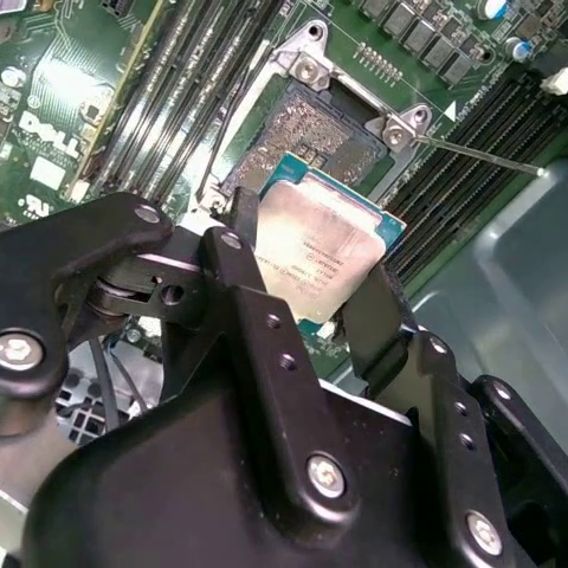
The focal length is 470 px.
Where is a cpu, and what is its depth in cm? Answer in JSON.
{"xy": [327, 251], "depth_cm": 14.8}
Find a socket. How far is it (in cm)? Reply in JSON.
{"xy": [311, 123], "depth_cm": 19.8}
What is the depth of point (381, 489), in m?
0.074
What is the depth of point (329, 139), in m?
0.202
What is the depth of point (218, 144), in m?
0.204
